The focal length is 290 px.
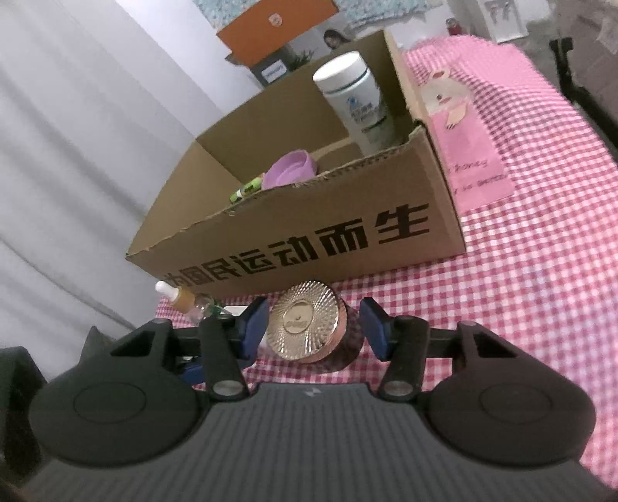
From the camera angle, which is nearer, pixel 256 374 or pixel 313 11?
pixel 256 374

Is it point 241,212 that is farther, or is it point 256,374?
point 256,374

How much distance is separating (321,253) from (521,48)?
5.459 ft

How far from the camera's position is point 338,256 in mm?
205

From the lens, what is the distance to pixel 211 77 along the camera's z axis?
1349 mm

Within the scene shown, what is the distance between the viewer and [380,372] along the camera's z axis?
17.3 centimetres

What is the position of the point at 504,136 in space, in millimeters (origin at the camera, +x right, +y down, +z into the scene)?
(178, -94, 216)

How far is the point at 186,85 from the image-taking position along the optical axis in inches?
49.12

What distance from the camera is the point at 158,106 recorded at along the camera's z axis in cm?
130.5

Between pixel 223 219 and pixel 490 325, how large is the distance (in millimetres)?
184

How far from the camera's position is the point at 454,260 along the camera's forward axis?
18.9 cm

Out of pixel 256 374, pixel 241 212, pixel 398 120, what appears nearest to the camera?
pixel 241 212

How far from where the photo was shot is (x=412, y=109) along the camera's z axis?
4.84 inches

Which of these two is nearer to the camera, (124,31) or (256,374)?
(256,374)

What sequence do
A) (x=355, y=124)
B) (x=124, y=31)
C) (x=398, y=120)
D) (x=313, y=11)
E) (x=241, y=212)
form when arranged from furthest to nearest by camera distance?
(x=124, y=31), (x=313, y=11), (x=398, y=120), (x=355, y=124), (x=241, y=212)

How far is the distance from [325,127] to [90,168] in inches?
47.19

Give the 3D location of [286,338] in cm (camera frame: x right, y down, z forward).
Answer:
(-1.8, 6.7, 18.2)

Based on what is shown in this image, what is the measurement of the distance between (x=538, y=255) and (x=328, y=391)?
17.7 cm

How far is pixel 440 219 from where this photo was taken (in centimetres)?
15.8

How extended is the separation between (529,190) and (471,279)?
9.0 cm

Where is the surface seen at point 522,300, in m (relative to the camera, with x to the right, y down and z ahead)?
(0.131, 0.040, 0.145)

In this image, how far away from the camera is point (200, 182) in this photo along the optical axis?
38.8 cm

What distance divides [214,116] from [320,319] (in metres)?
1.505
